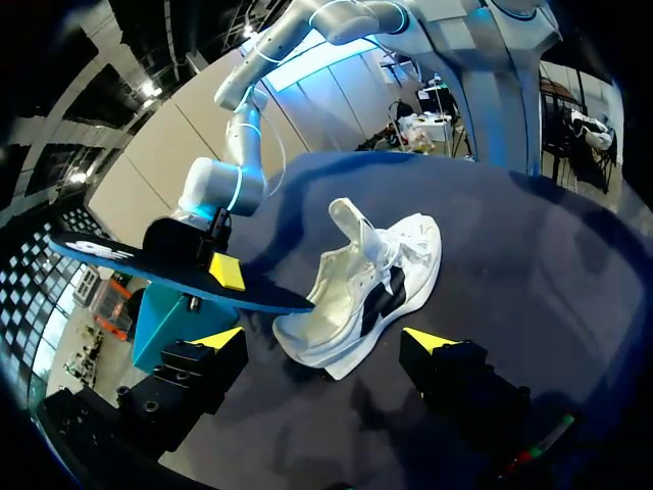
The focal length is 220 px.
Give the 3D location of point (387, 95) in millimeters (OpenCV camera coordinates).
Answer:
(853, -2105, 2296)

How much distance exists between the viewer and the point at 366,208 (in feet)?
1.60

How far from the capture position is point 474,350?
6.3cm

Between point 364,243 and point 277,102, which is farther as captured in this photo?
point 277,102

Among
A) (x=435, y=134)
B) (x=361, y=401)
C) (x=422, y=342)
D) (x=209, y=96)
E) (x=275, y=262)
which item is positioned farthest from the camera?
(x=435, y=134)

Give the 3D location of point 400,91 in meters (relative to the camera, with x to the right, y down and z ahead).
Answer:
(1.034, -2.162, 2.219)

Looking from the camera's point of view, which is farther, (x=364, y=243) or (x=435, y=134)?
(x=435, y=134)

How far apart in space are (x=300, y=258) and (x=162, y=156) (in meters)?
2.19

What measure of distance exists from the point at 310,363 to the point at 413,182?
44.3 centimetres

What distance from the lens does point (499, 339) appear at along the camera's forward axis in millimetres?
187

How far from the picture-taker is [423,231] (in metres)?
0.29

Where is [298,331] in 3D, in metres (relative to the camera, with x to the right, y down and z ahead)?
(-0.031, 0.095, 0.239)

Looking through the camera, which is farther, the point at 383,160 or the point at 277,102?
the point at 277,102

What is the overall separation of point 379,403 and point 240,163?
0.48 metres

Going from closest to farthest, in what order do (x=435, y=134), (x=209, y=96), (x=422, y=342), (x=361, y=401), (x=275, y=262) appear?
1. (x=422, y=342)
2. (x=361, y=401)
3. (x=275, y=262)
4. (x=209, y=96)
5. (x=435, y=134)

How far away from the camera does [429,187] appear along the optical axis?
0.43 meters

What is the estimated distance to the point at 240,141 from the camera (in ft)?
1.34

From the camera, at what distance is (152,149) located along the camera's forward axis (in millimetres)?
1511

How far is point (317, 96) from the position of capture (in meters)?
1.97

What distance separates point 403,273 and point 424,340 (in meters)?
0.19

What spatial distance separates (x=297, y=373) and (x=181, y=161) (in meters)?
2.29

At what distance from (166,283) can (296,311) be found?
10.5 cm

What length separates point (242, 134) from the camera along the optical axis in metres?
0.42
